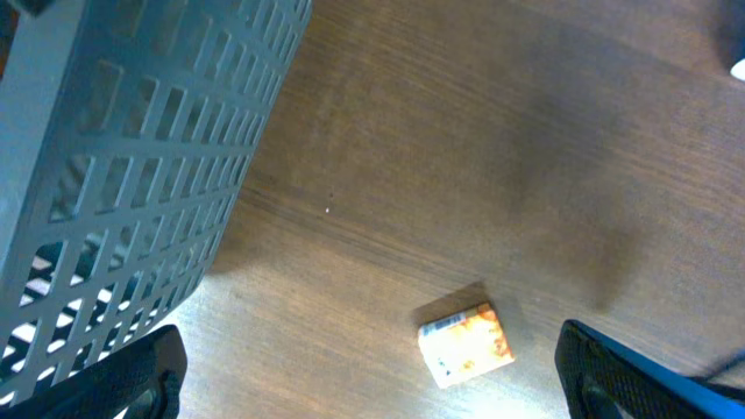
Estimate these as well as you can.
**Question:** sideways move needed to align with the grey slatted basket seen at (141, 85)?
a) 9.4 centimetres left b) 9.4 centimetres right
**Answer:** a) 9.4 centimetres left

**Question:** Tell me the distance from the viewpoint to the grey slatted basket.
a) 15.2 centimetres b) 8.7 centimetres
**Answer:** a) 15.2 centimetres

**Question:** Which vertical way does the arm shift, in its camera's picture, to aim straight at the grey slatted basket?
a) down b) up
**Answer:** b) up

